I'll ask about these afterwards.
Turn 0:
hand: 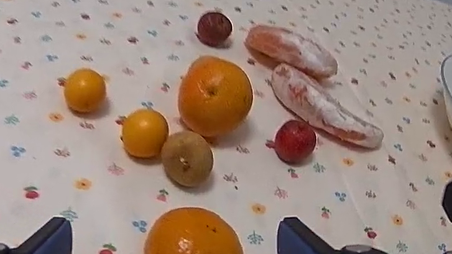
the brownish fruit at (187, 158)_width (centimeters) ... 2.7
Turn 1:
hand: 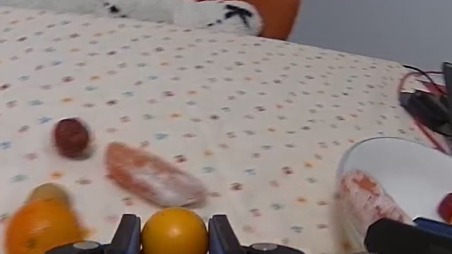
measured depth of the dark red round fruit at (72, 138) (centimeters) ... 30.2
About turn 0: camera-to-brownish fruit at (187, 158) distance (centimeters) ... 22.2
